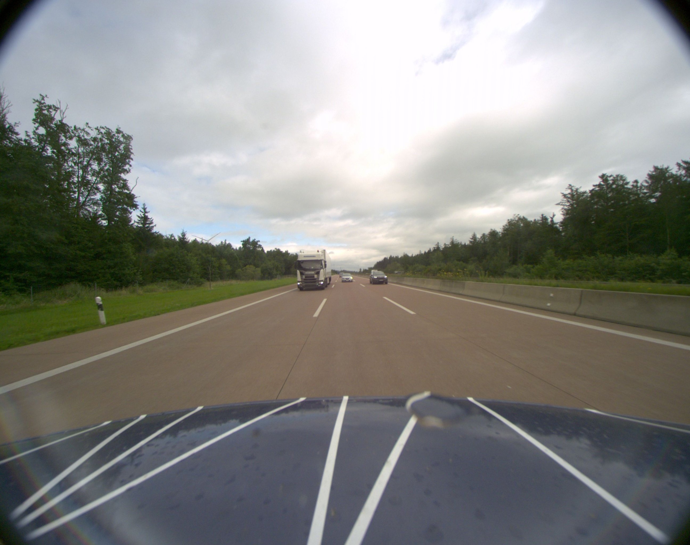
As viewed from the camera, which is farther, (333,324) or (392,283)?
(392,283)

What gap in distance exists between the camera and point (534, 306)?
9030mm

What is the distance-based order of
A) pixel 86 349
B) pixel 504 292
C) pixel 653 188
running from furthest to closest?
pixel 653 188
pixel 504 292
pixel 86 349

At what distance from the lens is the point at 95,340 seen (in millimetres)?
6802

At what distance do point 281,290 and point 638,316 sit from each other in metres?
22.8

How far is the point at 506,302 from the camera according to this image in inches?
414

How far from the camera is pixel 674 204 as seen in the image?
5312cm

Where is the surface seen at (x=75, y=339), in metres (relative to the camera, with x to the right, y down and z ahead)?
(-7.80, 1.84, 6.98)

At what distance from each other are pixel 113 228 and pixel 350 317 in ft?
153

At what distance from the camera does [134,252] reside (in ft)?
140

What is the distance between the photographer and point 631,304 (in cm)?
614

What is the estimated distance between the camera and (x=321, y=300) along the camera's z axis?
48.6 ft

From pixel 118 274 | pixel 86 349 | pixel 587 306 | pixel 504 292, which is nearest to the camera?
pixel 86 349

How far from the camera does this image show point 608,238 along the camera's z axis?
188 ft

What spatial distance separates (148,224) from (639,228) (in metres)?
107

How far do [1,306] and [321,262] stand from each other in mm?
26964

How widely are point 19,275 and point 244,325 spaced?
39102 millimetres

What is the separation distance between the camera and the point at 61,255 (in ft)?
104

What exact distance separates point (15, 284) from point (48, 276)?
5271 mm

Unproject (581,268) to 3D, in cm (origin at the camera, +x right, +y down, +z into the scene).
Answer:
(4228, -125, 4355)

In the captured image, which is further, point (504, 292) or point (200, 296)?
point (200, 296)

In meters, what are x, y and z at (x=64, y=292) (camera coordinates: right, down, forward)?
(-30.53, 1.83, 26.26)

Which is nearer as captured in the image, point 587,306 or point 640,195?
point 587,306
